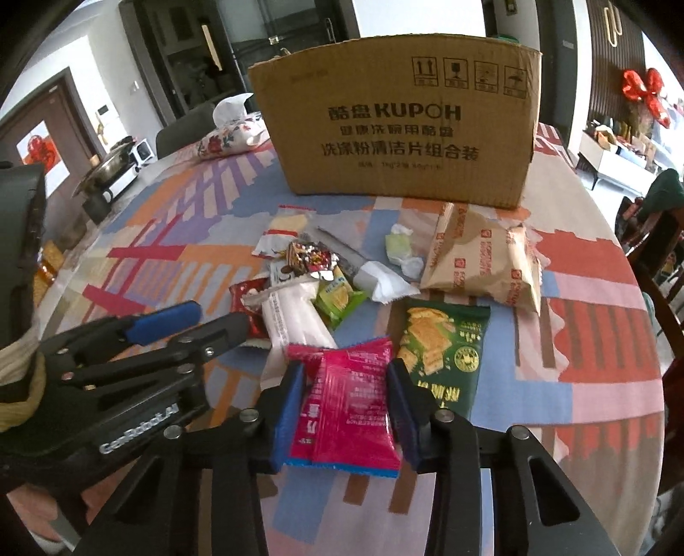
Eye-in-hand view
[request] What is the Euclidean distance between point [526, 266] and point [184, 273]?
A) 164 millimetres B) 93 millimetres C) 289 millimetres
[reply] C
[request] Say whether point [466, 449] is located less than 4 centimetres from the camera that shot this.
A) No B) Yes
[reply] A
